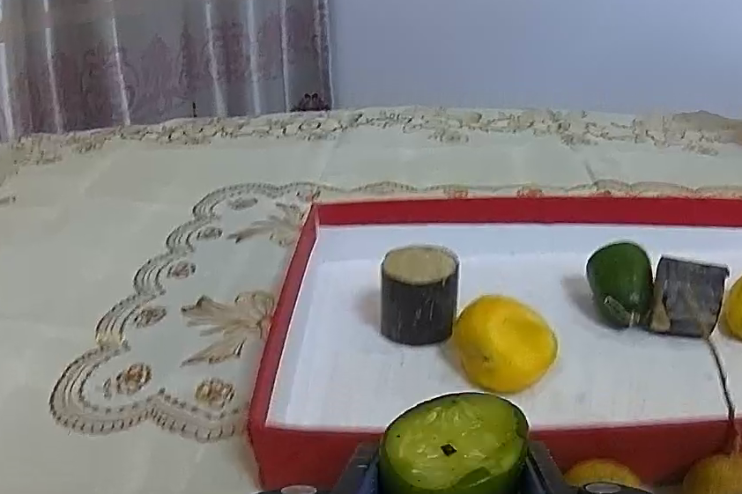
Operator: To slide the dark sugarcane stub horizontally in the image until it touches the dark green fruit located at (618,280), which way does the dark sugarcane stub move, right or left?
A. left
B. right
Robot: B
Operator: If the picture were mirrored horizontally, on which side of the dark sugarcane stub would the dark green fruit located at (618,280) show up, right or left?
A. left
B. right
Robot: A
